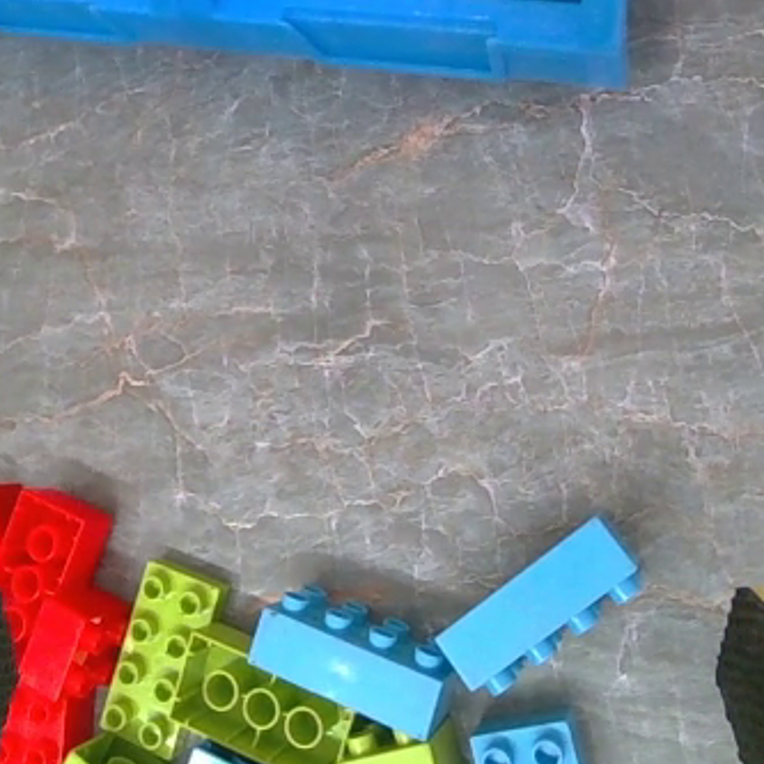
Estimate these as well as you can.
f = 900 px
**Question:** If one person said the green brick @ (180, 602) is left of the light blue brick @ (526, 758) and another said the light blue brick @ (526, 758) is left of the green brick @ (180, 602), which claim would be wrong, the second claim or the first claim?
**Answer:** The second claim

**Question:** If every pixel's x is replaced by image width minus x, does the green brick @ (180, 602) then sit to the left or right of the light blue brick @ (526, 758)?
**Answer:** Right

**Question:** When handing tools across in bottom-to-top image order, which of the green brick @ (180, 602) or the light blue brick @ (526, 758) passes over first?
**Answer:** The light blue brick

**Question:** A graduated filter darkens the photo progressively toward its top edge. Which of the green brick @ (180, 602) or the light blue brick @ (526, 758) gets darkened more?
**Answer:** The green brick

